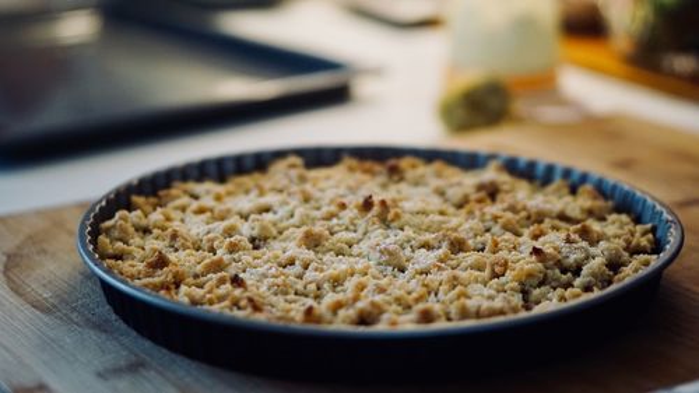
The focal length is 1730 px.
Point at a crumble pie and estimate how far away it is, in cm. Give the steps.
Pixel: (375, 244)
Edges: (98, 244), (652, 244)
Apparent span = 652 - 98 = 554 px
Physical span ≈ 27.5 cm
Distance from the camera = focal length × physical span / apparent span = 1730 × 27.5 / 554 = 85.9 cm
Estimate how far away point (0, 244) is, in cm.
92.6
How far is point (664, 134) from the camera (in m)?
1.130
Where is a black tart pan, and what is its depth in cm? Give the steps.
Pixel: (380, 344)
Edges: (104, 294), (653, 294)
Apparent span = 653 - 104 = 549 px
Physical span ≈ 23.9 cm
Distance from the camera = focal length × physical span / apparent span = 1730 × 23.9 / 549 = 75.3 cm
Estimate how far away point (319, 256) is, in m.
0.845
